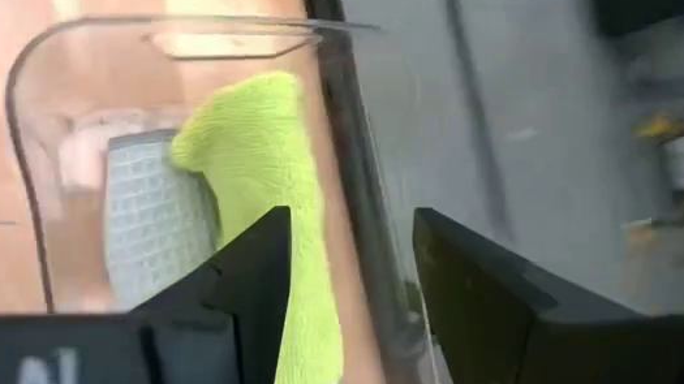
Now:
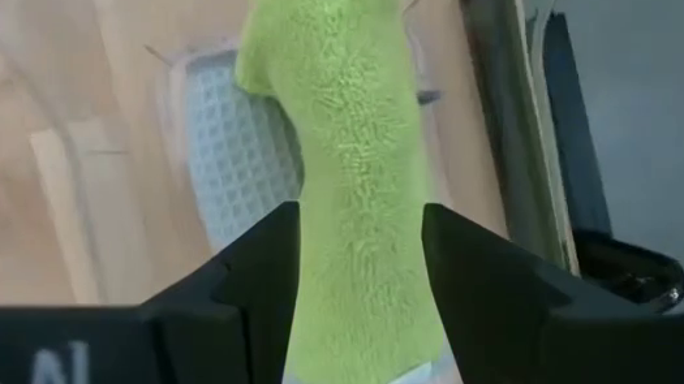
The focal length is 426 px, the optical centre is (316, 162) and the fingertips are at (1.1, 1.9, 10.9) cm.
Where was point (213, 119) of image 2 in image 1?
[140, 190]
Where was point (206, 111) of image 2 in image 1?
[133, 182]
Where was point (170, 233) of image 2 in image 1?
[74, 304]
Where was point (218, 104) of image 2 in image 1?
[147, 177]
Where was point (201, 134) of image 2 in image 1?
[126, 203]
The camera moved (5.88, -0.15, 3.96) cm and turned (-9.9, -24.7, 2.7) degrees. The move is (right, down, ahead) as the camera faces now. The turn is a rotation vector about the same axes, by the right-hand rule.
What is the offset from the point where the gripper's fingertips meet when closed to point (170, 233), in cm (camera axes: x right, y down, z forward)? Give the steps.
In image 1: (74, 304)
Lens distortion: small
With the camera's turn undone = (74, 304) rotated by (9.9, 24.7, -2.7) degrees = (288, 218)
Disparity in x = 288 - 170 = 118 px
Pixels from centre = 288 - 316 = -28 px
Depth = (focal length * move right - pixels from centre * move ahead) / disparity = (426 * 5.88 - (-28) * 3.96) / 118 = (2504.88 - (-110.88)) / 118 = 2615.76 / 118 = 22.2 cm
Right of the camera = (x - centre x) * depth / focal length = (170 - 316) * 22.2 / 426 = -7.6 cm
Down from the camera = (y - centre y) * depth / focal length = (233 - 162) * 22.2 / 426 = 3.7 cm
From the fingertips = (right, down, depth) - fingertips = (-7.6, 3.7, 22.2) - (1.1, 1.9, 10.9) = (-8.7, 1.8, 11.3) cm
Between the fingers? no
